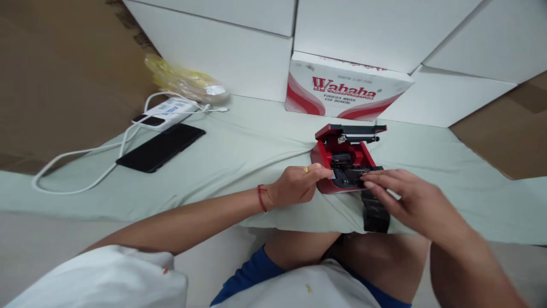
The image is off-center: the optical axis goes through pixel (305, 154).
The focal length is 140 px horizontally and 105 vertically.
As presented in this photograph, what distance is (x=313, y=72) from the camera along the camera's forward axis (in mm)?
341

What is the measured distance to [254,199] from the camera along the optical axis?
0.779 feet

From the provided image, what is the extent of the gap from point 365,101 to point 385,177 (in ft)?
1.149

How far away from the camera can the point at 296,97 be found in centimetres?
41.6

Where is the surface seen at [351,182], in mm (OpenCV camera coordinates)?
(84, 69, 247)

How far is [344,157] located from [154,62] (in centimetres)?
55.2

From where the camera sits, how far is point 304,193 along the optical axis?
0.227m

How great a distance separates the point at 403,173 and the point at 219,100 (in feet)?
1.747

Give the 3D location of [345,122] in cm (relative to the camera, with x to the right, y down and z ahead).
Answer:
(14.2, -14.8, 47.9)

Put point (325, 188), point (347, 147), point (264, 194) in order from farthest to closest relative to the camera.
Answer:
point (347, 147) > point (325, 188) > point (264, 194)

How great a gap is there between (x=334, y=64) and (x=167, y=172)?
0.512 metres

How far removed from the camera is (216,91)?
36.7 cm

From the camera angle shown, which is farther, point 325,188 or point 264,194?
point 325,188

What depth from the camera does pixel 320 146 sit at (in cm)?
29.7

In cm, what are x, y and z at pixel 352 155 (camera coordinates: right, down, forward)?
(11.6, 0.4, 32.9)

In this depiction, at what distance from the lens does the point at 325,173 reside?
0.204m

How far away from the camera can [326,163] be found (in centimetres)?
27.6

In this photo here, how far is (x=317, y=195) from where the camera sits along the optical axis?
31.2 cm

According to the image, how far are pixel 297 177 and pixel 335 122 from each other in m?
0.340

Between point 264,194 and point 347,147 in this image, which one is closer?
point 264,194

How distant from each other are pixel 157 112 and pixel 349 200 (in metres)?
0.554

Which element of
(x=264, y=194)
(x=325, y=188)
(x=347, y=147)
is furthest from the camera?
(x=347, y=147)
